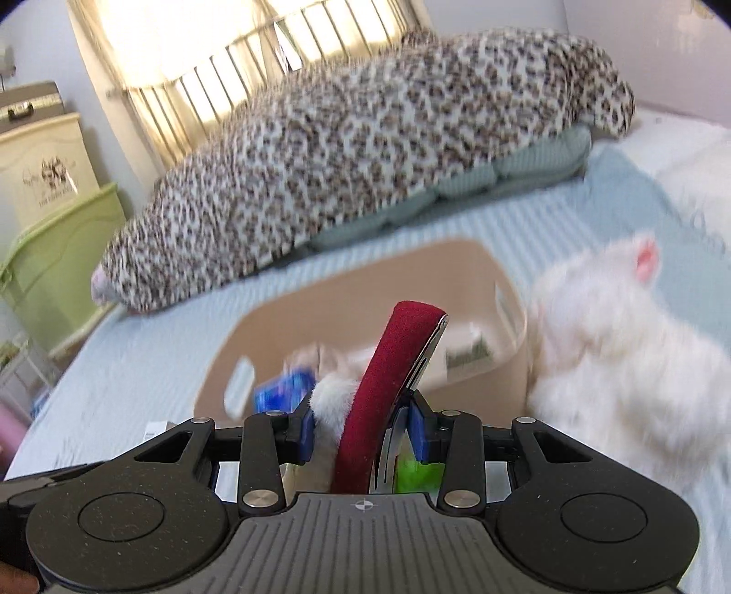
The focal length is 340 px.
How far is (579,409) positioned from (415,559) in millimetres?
212

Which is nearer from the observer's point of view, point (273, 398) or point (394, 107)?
point (273, 398)

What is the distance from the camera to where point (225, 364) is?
1.160 ft

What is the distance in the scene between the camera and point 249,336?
400mm

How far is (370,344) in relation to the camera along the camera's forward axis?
0.431 m

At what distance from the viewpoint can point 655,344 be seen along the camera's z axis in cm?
13.3

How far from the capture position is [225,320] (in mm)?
656

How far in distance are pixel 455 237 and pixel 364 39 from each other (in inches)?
69.04

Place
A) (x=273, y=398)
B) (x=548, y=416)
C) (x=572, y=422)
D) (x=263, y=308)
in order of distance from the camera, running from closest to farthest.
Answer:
(x=572, y=422) < (x=548, y=416) < (x=273, y=398) < (x=263, y=308)

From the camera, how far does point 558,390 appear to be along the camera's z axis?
0.712ft

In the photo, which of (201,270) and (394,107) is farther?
(201,270)

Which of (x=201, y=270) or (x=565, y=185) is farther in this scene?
(x=201, y=270)

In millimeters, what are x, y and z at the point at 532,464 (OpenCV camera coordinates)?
(38, 33, 66)

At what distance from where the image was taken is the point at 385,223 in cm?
70.7

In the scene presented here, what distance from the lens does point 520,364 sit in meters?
0.209

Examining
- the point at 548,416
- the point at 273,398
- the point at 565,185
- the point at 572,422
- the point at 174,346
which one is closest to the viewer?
the point at 572,422

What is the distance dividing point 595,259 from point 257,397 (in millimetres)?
334

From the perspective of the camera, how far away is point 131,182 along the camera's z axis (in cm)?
124.1

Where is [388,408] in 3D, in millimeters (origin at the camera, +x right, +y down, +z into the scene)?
(7, 29, 109)

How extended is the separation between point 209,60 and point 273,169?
1.620m

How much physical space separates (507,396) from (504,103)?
0.557 meters

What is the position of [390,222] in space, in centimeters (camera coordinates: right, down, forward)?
(5.5, -20.9, 71.4)

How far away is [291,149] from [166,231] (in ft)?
1.349
